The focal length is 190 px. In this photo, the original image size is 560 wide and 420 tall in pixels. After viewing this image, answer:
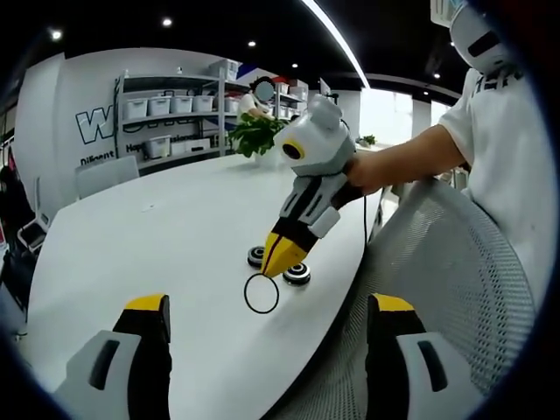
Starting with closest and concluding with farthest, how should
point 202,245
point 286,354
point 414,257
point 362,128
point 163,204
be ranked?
1. point 286,354
2. point 414,257
3. point 202,245
4. point 163,204
5. point 362,128

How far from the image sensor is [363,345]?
0.160m

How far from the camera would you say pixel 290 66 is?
3.721 m

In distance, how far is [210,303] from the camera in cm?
22.2

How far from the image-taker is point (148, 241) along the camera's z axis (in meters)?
0.341

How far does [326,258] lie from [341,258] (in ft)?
0.094

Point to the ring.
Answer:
(261,309)

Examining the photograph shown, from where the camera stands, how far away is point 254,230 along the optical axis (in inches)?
15.78

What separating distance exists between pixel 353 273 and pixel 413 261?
107 mm

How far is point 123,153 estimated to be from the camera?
69.68 inches

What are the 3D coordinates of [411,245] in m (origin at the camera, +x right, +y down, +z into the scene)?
(0.203, 0.048, 0.222)

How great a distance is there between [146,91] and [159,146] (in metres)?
0.943

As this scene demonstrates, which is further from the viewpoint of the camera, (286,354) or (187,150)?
(187,150)

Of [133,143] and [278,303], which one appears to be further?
[133,143]

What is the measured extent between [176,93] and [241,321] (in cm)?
307.3

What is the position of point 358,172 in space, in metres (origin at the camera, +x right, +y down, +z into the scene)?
(0.098, -0.049, 0.203)

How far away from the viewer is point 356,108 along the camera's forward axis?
4.598 meters

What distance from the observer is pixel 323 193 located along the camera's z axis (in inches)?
7.37
